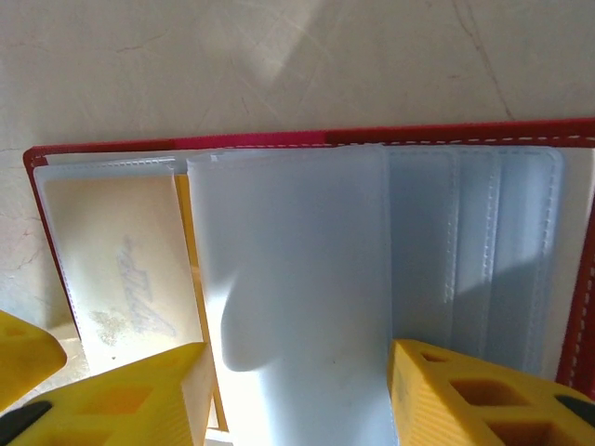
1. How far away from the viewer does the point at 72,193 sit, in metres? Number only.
0.107
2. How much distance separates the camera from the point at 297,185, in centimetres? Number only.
8.2
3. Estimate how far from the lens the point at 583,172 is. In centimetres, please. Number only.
7.2
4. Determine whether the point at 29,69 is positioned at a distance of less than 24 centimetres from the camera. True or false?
True.
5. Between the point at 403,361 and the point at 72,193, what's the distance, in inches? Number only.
4.0
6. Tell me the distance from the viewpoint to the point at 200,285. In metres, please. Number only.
0.105
